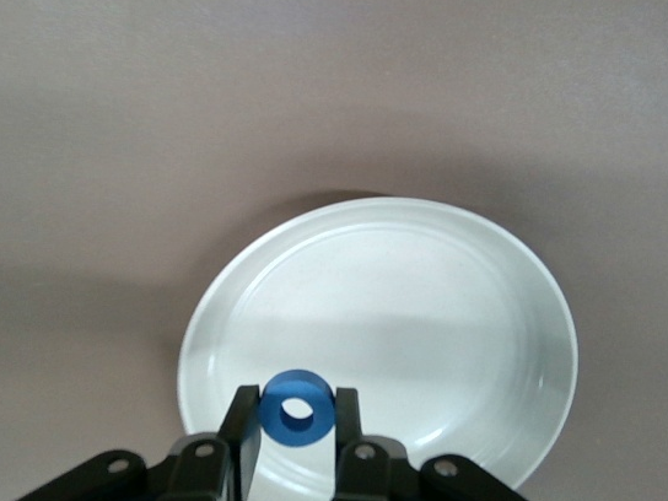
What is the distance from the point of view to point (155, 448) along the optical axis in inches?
10.67

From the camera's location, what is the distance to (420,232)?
227 millimetres

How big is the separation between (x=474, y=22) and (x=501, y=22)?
0.012 metres

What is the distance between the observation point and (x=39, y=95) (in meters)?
0.211

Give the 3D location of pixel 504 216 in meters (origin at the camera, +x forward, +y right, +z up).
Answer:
(0.238, 0.085, 0.017)

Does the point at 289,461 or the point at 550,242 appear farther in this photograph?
the point at 289,461

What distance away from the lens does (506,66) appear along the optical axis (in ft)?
0.709

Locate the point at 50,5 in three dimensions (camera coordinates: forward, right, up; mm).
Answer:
(200, -122, 105)

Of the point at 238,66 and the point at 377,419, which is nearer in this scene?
the point at 238,66

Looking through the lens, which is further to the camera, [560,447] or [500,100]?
[560,447]

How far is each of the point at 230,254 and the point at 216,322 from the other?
0.034m

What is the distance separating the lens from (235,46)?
20.8cm

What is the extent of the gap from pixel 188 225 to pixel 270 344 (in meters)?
0.073

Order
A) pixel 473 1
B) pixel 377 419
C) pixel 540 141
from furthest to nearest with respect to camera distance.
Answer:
pixel 377 419
pixel 540 141
pixel 473 1

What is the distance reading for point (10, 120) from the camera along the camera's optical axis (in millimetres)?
213

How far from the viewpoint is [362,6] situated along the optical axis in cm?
20.6

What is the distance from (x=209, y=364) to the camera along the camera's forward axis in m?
0.237

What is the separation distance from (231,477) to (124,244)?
149 millimetres

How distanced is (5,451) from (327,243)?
221 millimetres

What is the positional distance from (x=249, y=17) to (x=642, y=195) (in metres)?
0.209

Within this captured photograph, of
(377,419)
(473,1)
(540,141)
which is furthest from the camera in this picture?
(377,419)

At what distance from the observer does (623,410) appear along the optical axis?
0.276 m

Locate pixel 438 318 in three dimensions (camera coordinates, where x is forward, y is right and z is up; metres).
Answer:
(0.246, 0.054, -0.035)
